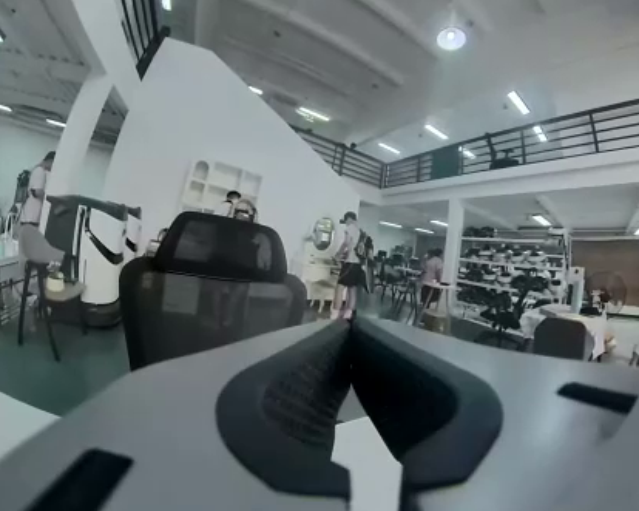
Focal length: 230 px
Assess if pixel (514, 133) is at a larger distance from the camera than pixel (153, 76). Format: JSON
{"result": true}

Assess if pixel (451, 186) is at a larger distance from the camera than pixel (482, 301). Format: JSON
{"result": true}

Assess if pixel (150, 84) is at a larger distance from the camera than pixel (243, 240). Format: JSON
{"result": true}

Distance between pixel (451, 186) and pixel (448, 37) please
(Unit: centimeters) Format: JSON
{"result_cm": 292}

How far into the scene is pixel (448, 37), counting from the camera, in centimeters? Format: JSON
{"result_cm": 260}

